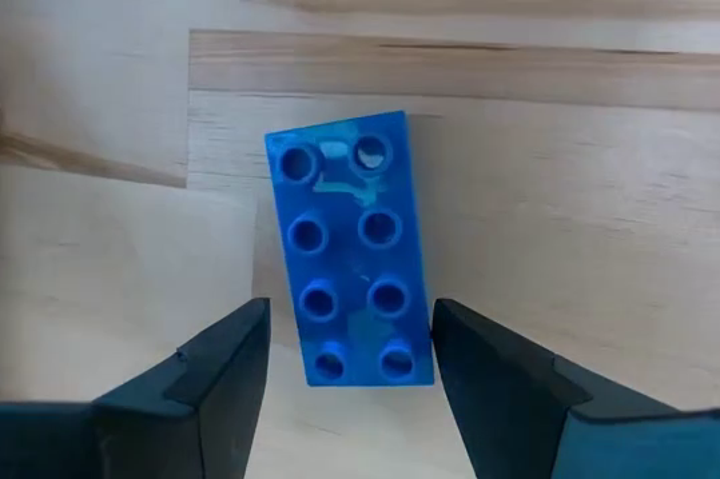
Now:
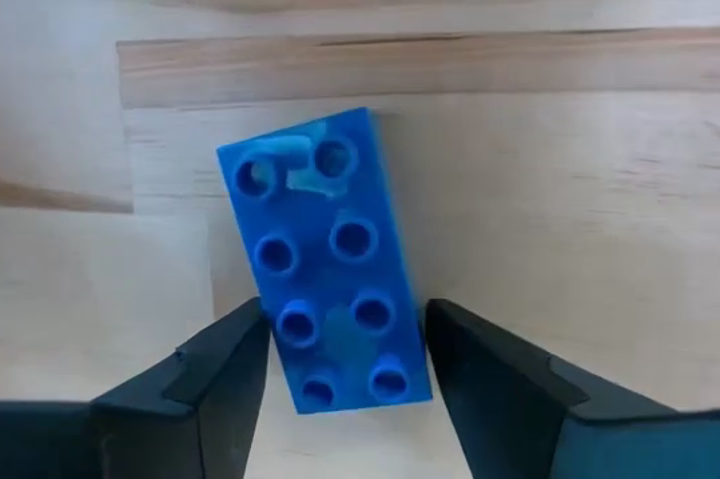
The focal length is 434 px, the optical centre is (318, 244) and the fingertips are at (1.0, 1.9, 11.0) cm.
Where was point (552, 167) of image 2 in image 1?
[582, 175]
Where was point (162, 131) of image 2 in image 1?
[222, 114]
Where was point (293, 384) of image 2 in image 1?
[307, 357]
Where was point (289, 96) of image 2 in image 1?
[344, 91]
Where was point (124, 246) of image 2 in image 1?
[174, 218]
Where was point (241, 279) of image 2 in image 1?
[276, 256]
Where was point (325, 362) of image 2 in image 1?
[339, 338]
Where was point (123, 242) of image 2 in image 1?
[173, 214]
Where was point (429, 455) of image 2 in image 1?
[430, 436]
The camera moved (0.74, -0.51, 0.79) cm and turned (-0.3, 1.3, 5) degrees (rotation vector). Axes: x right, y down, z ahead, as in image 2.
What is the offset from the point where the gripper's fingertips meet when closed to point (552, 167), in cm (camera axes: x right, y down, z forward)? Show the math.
Same point in image 1: (582, 175)
Lens distortion: small
Without the rotation = (582, 175) rotated by (0.3, -1.3, -5) degrees = (562, 152)
Parallax in y = 152 - 167 = -15 px
Pixels from centre = 152 - 244 = -92 px
Depth = (focal length * move down - pixels from centre * move ahead) / parallax = (434 * (-0.51) - (-92) * 0.79) / (-15) = (-221.34 - (-72.68)) / (-15) = -148.66 / (-15) = 9.9 cm
Right of the camera = (x - centre x) * depth / focal length = (552 - 318) * 9.9 / 434 = 5.3 cm
Down from the camera = (y - centre y) * depth / focal length = (167 - 244) * 9.9 / 434 = -1.8 cm
From the fingertips = (right, down, depth) - fingertips = (5.3, -1.8, 9.9) - (1.0, 1.9, 11.0) = (4.3, -3.7, -1.1) cm
Would the fingertips close on that exact spot? no
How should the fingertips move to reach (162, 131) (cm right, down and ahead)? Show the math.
Same point in image 1: (222, 114)
Lens distortion: small
Without the rotation = (222, 114) rotated by (0.3, -1.3, -5) degrees = (200, 120)
Parallax in x = 200 - 162 = 38 px
Pixels from centre = 200 - 318 = -118 px
Depth = (focal length * move right - pixels from centre * move ahead) / parallax = (434 * 0.74 - (-118) * 0.79) / 38 = (321.16 - (-93.22)) / 38 = 414.38 / 38 = 10.9 cm
Right of the camera = (x - centre x) * depth / focal length = (162 - 318) * 10.9 / 434 = -3.9 cm
Down from the camera = (y - centre y) * depth / focal length = (131 - 244) * 10.9 / 434 = -2.8 cm
From the fingertips = (right, down, depth) - fingertips = (-3.9, -2.8, 10.9) - (1.0, 1.9, 11.0) = (-4.9, -4.7, -0.1) cm
Would the fingertips close on that exact spot? no
